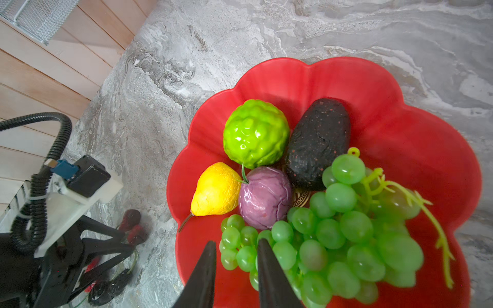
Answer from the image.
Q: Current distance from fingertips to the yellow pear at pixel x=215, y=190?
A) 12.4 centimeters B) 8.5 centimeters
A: B
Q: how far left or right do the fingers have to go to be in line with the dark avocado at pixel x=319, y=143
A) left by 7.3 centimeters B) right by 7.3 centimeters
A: B
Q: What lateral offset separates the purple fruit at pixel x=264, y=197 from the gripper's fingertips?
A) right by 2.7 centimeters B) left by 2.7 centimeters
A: A
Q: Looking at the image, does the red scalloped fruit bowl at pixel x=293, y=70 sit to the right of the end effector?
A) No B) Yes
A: B
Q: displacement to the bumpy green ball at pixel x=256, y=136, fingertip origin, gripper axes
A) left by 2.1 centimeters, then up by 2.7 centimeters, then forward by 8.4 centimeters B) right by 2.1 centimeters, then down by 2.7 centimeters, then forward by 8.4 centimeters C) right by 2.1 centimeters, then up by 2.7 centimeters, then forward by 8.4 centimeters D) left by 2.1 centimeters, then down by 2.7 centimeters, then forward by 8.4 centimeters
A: C
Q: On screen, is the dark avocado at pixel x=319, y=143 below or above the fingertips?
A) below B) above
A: B
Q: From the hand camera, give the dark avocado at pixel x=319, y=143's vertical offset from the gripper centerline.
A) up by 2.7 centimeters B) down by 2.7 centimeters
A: A
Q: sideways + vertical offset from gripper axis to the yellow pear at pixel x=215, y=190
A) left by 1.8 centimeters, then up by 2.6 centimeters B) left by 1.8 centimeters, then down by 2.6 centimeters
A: B
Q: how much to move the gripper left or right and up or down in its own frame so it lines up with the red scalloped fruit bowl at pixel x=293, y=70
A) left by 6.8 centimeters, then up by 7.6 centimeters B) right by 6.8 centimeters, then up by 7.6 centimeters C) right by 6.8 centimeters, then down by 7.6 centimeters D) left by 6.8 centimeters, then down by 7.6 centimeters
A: B
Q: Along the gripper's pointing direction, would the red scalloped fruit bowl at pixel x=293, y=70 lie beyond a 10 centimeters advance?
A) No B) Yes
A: B
